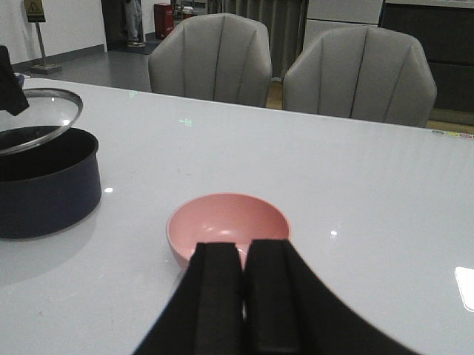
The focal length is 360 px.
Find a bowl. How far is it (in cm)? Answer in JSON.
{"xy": [227, 222], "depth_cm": 45.3}
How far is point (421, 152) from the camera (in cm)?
70.9
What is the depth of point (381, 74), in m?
1.150
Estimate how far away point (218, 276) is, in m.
0.096
